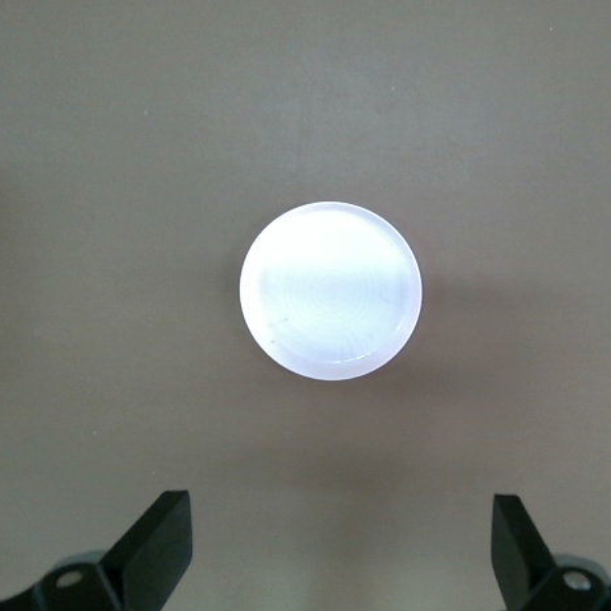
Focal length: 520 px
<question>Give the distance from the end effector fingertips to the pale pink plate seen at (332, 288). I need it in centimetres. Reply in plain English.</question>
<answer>Straight-line range from the fingertips to the pale pink plate seen at (332, 288): 38.5 cm.</answer>
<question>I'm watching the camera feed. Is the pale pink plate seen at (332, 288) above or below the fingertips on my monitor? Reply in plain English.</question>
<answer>In the image, the pale pink plate seen at (332, 288) is above the fingertips.</answer>
